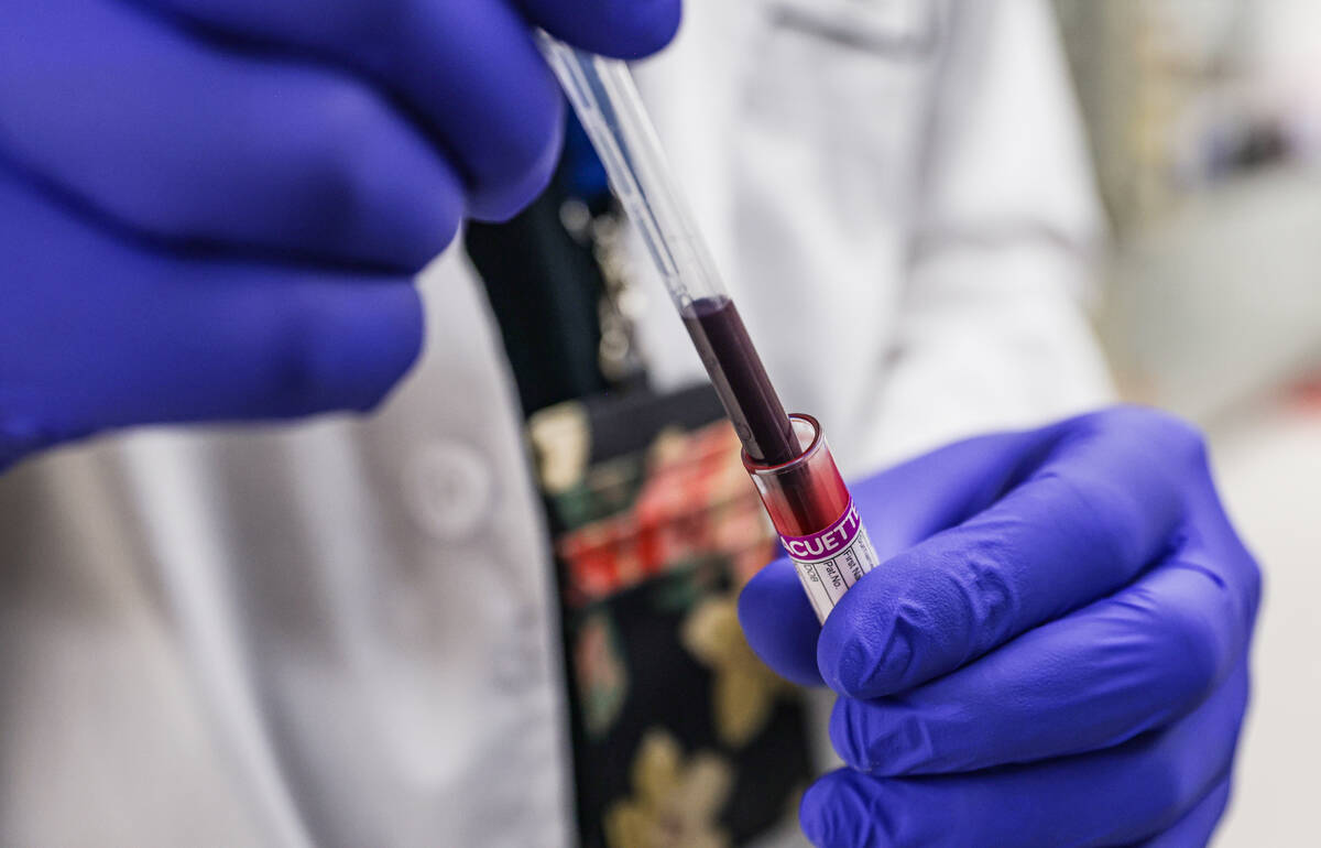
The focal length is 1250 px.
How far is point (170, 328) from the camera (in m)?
0.166
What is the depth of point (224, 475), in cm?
24.3
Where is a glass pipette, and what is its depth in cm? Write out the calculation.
Position in the image: (721, 335)
Opposite edges: (543, 33), (848, 584)
Size in the image = √((848 - 543)² + (584 - 33)²) = 630 px
Real size ≈ 9.5 cm
Distance from the camera = focal length · real size / size in the image = 1250 · 9.5 / 630 = 18.8 cm
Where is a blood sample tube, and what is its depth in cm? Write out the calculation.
Position in the image: (814, 518)
Opposite edges: (790, 417), (840, 597)
Size in the image = √((840 - 790)² + (597 - 417)²) = 187 px
Real size ≈ 2.9 cm
Distance from the camera = focal length · real size / size in the image = 1250 · 2.9 / 187 = 19.4 cm
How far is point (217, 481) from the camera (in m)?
0.242
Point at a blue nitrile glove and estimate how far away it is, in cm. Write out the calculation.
Position in the image: (1029, 644)
Opposite edges: (804, 800), (1235, 537)
Size in the image = √((1235 - 804)² + (800 - 537)²) = 505 px
Real size ≈ 8.4 cm
Distance from the camera = focal length · real size / size in the image = 1250 · 8.4 / 505 = 20.8 cm
